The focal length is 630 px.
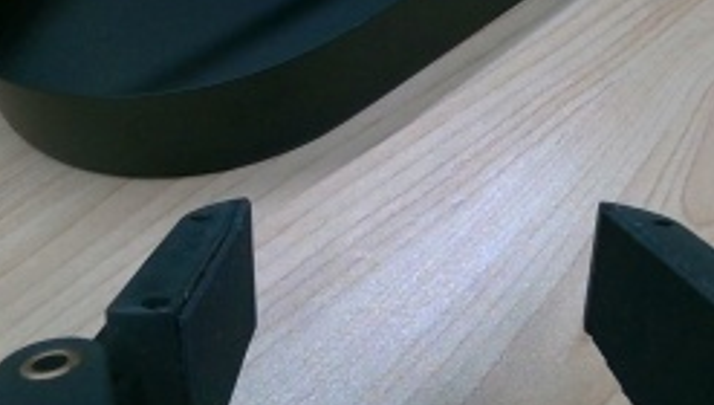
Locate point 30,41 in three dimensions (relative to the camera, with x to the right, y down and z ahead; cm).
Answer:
(-11.6, -5.7, 22.2)

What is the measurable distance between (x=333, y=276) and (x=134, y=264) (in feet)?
0.172

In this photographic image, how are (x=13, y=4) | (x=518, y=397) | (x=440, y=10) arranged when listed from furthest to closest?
(x=13, y=4)
(x=440, y=10)
(x=518, y=397)

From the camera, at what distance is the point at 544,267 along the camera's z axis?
152mm

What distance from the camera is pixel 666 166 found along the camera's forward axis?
16.9cm

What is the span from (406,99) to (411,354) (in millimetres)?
85

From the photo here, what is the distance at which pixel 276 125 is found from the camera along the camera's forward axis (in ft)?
0.571

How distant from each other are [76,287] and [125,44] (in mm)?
98

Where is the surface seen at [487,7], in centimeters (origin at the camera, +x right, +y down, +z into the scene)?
(4.3, -6.5, 21.0)

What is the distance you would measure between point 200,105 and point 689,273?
0.123 metres

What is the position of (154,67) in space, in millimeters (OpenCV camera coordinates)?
(-68, -45, 210)

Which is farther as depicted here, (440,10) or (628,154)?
(440,10)

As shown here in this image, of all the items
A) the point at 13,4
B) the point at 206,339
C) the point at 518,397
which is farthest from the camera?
the point at 13,4

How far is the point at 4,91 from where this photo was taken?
0.170 metres

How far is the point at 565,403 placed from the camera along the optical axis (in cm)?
13.0

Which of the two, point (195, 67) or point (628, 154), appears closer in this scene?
point (628, 154)

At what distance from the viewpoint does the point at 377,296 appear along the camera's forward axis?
0.492 feet

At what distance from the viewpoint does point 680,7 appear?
8.43 inches

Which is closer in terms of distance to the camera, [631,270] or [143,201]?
[631,270]

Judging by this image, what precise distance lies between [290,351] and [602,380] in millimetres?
69

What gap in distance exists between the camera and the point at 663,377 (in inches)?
3.13

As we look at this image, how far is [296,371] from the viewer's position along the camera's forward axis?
13.9 centimetres

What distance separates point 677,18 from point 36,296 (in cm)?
21.4
